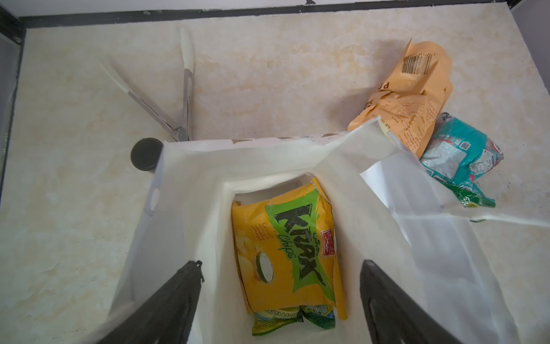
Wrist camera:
1. So, the dark-lidded jar or the yellow chips packet @ (286,253), which would you say is farther from the gripper's fingertips?
The dark-lidded jar
2. For the green packet @ (470,198) to end up horizontally centred in the image, which way sideways does it need to move?
Left
3. Tell me whether the lime packet @ (279,323) needs to go down or up in the image to reach the green packet @ (470,198).
Up
4. Which way must the lime packet @ (279,323) move to reach the teal packet @ (458,152), left or right?
Right
5. As seen in the frame, should the yellow chips packet @ (286,253) be carried up or down to reach the teal packet @ (458,152)?
Up
